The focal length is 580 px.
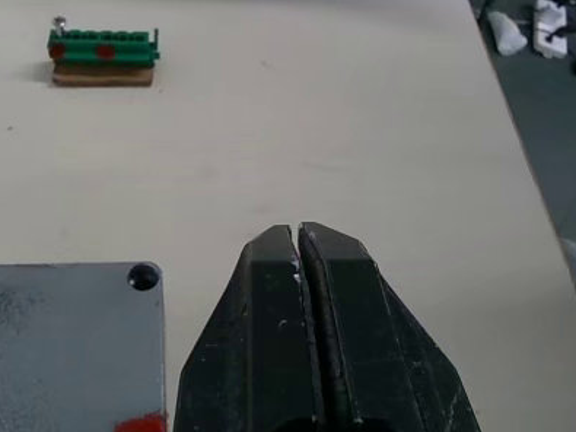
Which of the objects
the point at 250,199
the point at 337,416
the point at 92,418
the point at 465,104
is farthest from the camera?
the point at 465,104

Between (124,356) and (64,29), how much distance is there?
0.17 metres

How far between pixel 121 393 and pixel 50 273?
0.111ft

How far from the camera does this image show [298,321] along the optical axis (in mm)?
69

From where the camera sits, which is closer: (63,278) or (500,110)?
(63,278)

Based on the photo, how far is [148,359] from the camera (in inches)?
4.83

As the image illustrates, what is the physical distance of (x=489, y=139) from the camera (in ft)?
0.88

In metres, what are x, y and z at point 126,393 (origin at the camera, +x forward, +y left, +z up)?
(0.116, 0.033, -0.036)

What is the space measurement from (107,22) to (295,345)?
244 millimetres

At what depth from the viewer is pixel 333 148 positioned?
0.25m

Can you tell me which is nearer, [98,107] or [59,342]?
[59,342]

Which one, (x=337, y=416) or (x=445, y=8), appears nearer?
(x=337, y=416)

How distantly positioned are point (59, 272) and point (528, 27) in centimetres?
170.8

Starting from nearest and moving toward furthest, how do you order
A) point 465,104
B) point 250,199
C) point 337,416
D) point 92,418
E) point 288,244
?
point 337,416 → point 288,244 → point 92,418 → point 250,199 → point 465,104

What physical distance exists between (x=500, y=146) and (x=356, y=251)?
8.16 inches

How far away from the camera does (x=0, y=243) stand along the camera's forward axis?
0.19m

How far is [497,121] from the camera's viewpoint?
0.911 ft

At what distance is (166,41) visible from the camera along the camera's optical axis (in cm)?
26.8

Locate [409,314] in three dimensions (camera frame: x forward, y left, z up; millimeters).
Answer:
(74, -15, -12)

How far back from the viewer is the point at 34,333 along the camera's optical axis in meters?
0.12

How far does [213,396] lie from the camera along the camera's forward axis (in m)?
0.06

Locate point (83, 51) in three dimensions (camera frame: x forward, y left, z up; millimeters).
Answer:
(237, 87, 70)

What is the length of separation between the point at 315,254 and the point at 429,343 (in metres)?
0.02
